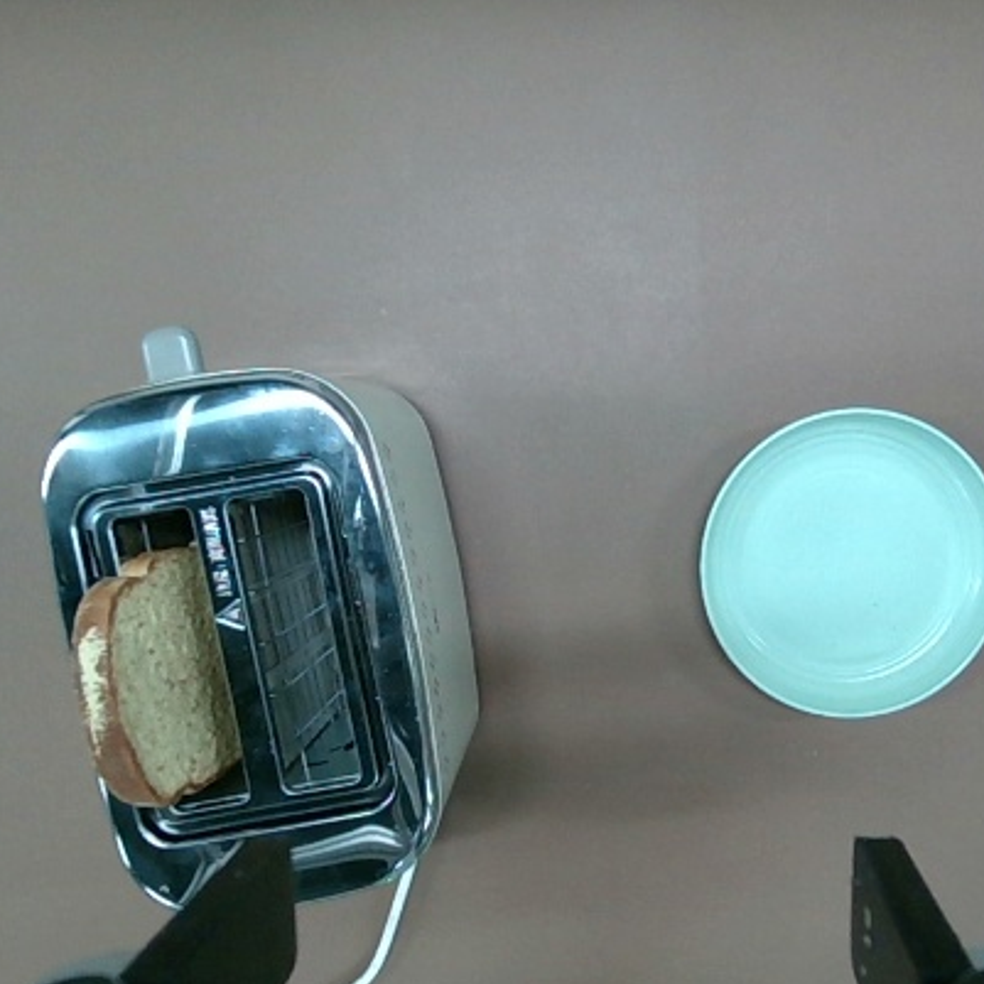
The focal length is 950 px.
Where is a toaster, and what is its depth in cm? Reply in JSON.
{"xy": [298, 477], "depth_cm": 42.4}
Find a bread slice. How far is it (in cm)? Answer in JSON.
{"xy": [146, 636], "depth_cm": 40.5}
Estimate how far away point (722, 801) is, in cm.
63.6
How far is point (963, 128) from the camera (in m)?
0.604
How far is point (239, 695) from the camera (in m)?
0.430
